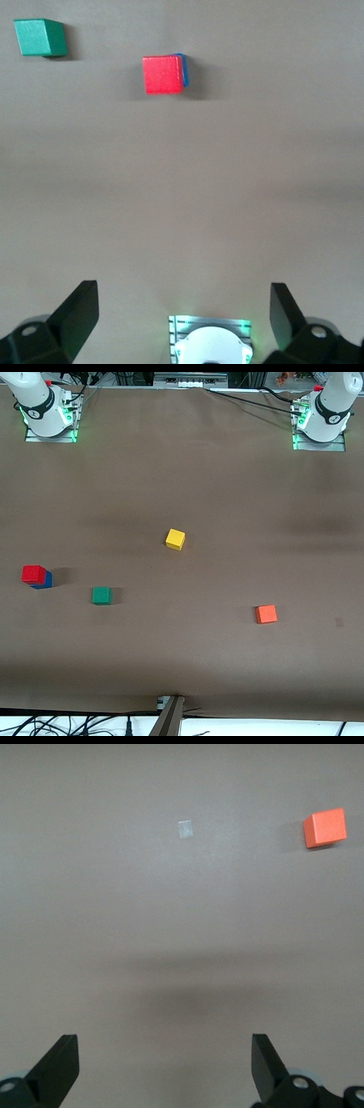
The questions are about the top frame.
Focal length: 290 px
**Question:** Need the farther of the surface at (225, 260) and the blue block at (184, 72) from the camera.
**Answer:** Looks like the surface at (225, 260).

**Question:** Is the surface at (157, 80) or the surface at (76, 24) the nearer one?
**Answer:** Going with the surface at (157, 80).

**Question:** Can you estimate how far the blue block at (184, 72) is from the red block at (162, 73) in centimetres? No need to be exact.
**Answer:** 5 centimetres

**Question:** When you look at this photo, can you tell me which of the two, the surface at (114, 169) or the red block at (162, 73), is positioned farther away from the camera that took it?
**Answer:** The surface at (114, 169), by depth.

